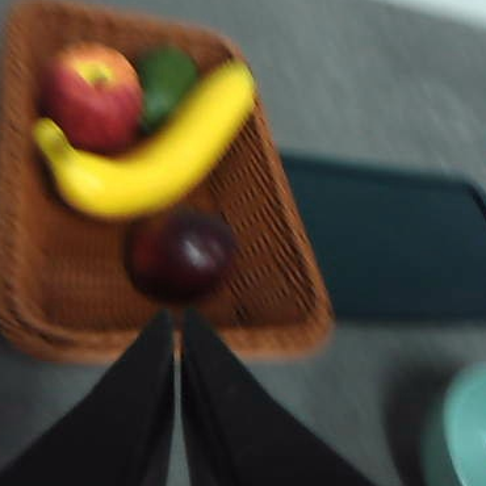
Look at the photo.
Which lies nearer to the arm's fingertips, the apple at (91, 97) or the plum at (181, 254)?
The plum.
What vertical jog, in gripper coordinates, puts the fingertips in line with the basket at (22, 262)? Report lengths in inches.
Down 3.0 in.
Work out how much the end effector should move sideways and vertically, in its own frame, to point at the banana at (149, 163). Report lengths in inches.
Left 0.8 in / down 2.2 in.
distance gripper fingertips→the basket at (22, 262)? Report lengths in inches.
8.1 in.
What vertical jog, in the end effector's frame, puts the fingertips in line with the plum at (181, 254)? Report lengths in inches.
Down 3.4 in.
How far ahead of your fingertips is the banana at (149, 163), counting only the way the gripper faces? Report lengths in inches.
10.6 in.
